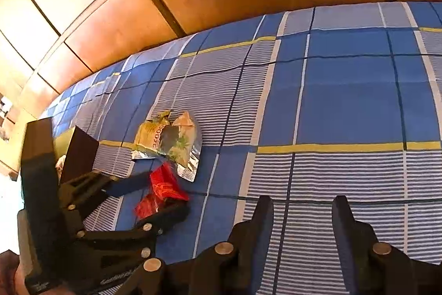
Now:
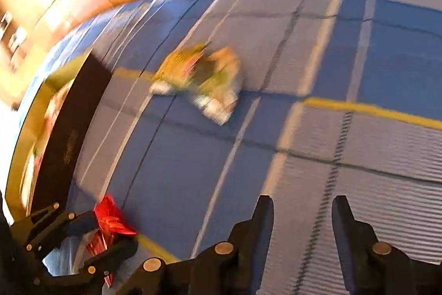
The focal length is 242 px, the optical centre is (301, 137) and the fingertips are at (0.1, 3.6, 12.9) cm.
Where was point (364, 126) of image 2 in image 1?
[310, 163]
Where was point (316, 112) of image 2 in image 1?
[267, 158]
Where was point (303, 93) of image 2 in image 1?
[255, 142]
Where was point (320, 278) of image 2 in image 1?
out of view
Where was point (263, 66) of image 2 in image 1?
[221, 122]
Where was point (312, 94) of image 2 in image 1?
[262, 143]
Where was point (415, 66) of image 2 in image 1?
[353, 94]
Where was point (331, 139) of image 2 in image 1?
[283, 180]
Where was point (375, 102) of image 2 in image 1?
[316, 139]
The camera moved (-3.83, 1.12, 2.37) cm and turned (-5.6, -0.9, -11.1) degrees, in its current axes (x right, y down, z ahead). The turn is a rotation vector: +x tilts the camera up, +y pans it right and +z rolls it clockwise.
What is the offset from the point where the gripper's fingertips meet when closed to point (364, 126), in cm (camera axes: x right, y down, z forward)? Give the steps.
Same point in image 1: (310, 163)
Lens distortion: small
Without the rotation = (310, 163) rotated by (5.6, 0.9, 11.1) degrees = (311, 141)
Disparity in x = 311 - 364 = -53 px
Pixels from centre = 311 - 301 = 10 px
Depth = (focal length * move right - pixels from centre * move ahead) / disparity = (242 * (-3.83) - 10 * 2.37) / (-53) = (-926.86 - 23.7) / (-53) = -950.56 / (-53) = 17.9 cm
Right of the camera = (x - centre x) * depth / focal length = (364 - 301) * 17.9 / 242 = 4.7 cm
Down from the camera = (y - centre y) * depth / focal length = (126 - 137) * 17.9 / 242 = -0.8 cm
From the fingertips = (right, down, depth) - fingertips = (4.7, -0.8, 17.9) - (0.1, 3.6, 12.9) = (4.6, -4.4, 5.0) cm
Would the fingertips close on that exact spot? no
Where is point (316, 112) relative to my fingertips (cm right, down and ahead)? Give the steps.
Same point in image 1: (267, 158)
Lens distortion: small
Without the rotation = (267, 158) rotated by (5.6, 0.9, 11.1) degrees = (270, 128)
Disparity in x = 270 - 316 = -46 px
Pixels from centre = 270 - 301 = -31 px
Depth = (focal length * move right - pixels from centre * move ahead) / disparity = (242 * (-3.83) - (-31) * 2.37) / (-46) = (-926.86 - (-73.47)) / (-46) = -853.39 / (-46) = 18.6 cm
Right of the camera = (x - centre x) * depth / focal length = (316 - 301) * 18.6 / 242 = 1.2 cm
Down from the camera = (y - centre y) * depth / focal length = (112 - 137) * 18.6 / 242 = -1.9 cm
From the fingertips = (right, down, depth) - fingertips = (1.2, -1.9, 18.6) - (0.1, 3.6, 12.9) = (1.1, -5.5, 5.7) cm
Would the fingertips close on that exact spot? no
